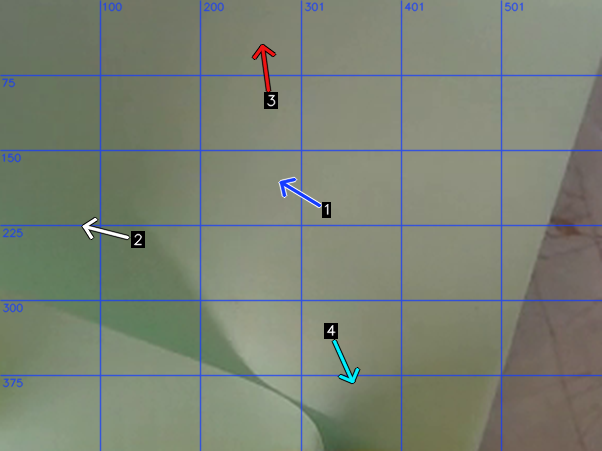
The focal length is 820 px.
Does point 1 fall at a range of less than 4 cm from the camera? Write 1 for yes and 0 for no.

0

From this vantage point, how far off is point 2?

10.4 cm.

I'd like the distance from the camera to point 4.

9.4 cm.

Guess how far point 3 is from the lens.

9.2 cm.

